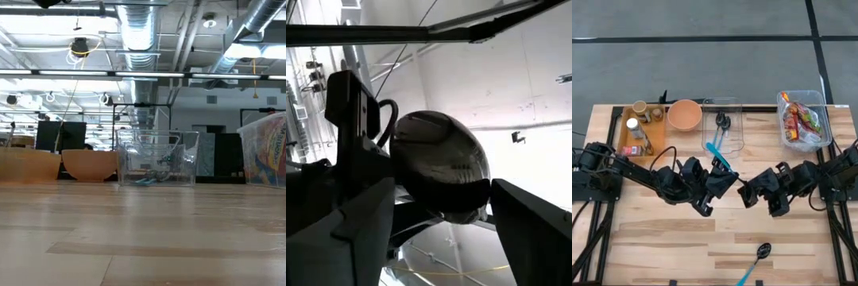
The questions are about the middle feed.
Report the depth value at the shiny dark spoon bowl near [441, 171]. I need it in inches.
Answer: around 4.4 inches
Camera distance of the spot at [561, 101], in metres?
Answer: around 2.013 metres
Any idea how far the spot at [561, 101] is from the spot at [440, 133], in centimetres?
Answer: around 216.6 centimetres
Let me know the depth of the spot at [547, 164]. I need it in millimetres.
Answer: around 2245 millimetres
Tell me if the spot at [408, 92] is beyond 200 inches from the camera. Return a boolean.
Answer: false
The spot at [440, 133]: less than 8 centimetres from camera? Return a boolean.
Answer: false
